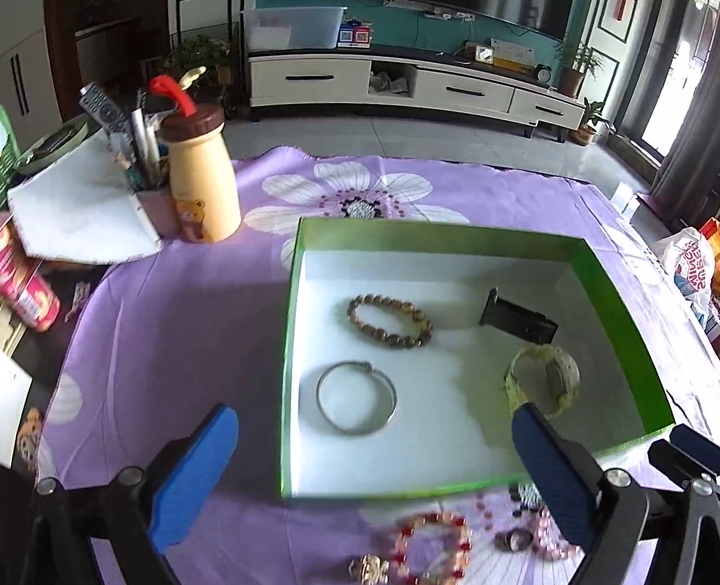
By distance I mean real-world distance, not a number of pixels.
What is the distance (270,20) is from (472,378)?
1.727 m

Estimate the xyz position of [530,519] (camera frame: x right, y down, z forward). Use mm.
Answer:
(122, 163, 186)

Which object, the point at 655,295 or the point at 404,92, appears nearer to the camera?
the point at 655,295

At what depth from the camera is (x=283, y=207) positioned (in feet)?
1.297

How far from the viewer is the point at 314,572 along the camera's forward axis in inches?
6.33

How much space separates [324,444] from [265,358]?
84 mm

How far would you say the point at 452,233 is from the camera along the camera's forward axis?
0.283 meters

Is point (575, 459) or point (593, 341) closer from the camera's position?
point (575, 459)

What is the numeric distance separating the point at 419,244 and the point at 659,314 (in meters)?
0.361

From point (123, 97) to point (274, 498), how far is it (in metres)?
3.342

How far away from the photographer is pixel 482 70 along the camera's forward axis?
1507 millimetres

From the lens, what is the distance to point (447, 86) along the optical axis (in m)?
1.571

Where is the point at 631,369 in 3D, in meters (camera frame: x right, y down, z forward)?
(0.227, 0.062, 0.217)

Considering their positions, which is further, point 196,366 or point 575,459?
point 196,366

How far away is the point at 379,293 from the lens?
31.4 centimetres

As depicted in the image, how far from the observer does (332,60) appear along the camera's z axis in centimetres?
140.4

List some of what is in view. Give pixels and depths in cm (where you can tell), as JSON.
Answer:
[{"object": "brown bead bracelet", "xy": [390, 320]}, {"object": "plain silver bangle", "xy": [355, 398]}, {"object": "purple cloth", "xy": [160, 345], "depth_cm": 25.8}, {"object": "black watch", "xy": [519, 320], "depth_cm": 25.6}, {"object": "pale yellow watch", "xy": [544, 379], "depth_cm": 25.7}, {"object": "green-walled box", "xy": [292, 312], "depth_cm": 21.2}]

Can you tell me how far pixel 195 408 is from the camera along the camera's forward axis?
227 millimetres
